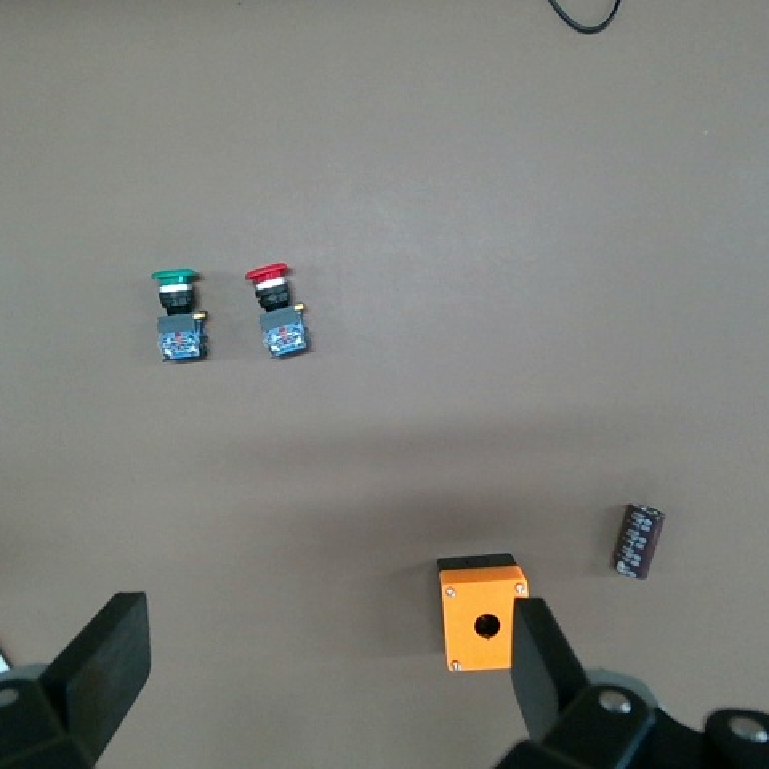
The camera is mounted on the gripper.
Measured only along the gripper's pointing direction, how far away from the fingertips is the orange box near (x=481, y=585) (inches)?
13.5 inches.
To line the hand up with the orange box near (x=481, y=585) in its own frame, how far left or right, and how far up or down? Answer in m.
Right 0.102 metres / down 0.149 metres.
